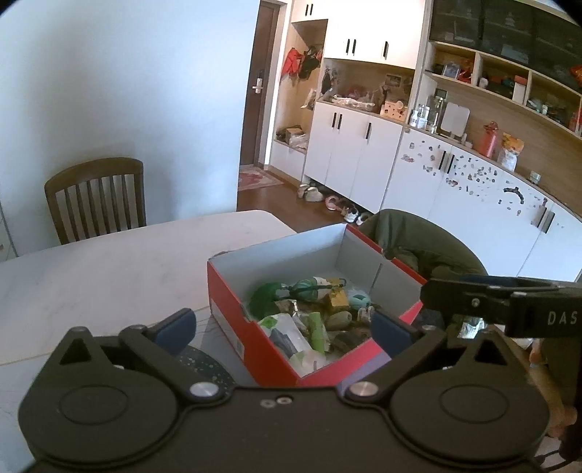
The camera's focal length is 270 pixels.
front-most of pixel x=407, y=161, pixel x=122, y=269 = pixel x=122, y=269
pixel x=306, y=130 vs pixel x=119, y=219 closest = pixel x=119, y=219
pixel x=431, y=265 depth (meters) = 0.74
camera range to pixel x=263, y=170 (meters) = 3.21
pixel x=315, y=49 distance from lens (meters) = 2.46
